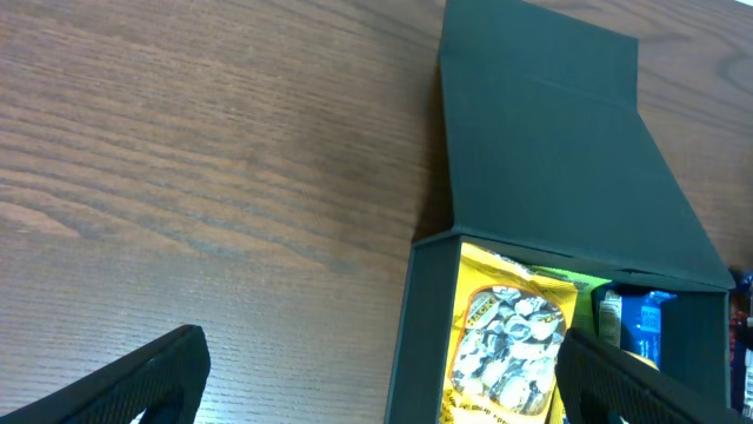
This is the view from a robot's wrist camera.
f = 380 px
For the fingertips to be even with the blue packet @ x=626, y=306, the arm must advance 14.9 centimetres.
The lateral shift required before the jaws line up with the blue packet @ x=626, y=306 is 18.2 centimetres to the right.
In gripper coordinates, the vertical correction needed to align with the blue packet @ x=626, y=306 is 11.2 centimetres down.
